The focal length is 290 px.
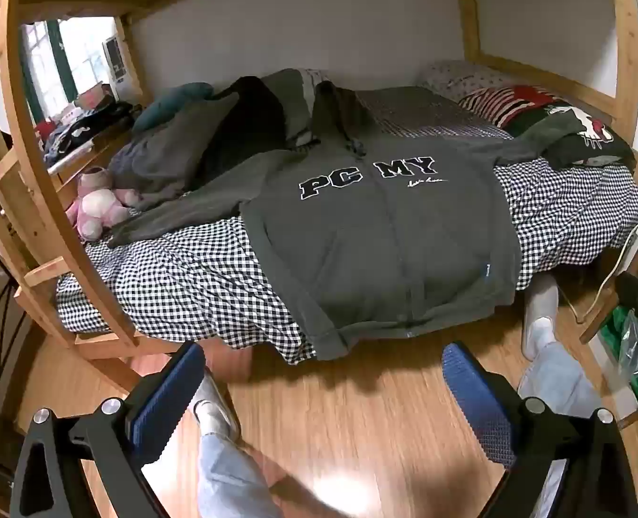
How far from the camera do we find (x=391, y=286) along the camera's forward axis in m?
0.490

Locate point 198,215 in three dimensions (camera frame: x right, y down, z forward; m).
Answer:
(-0.282, -0.101, 0.637)

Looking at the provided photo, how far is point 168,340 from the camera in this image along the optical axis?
0.546 m

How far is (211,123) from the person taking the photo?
34.88 inches

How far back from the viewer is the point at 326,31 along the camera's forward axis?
132.0 centimetres

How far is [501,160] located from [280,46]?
56.70 inches

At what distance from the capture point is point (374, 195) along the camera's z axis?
0.578 meters

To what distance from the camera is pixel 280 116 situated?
3.094 ft

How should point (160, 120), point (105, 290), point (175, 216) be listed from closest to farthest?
point (105, 290)
point (175, 216)
point (160, 120)

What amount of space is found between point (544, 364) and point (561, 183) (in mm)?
433

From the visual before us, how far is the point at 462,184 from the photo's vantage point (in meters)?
0.560

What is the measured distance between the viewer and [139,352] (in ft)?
1.858

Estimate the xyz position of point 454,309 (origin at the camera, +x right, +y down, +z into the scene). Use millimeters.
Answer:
(258, 95, 510)

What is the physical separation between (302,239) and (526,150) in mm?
643

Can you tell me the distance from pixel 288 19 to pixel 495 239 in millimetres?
1635

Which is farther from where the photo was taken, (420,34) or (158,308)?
(420,34)

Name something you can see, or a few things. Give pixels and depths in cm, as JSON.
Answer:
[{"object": "black-and-white checked bed", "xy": [177, 283], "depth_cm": 52.5}, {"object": "dark grey zip-up hoodie", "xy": [376, 235], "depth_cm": 52.5}]

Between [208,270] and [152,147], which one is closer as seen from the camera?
[208,270]
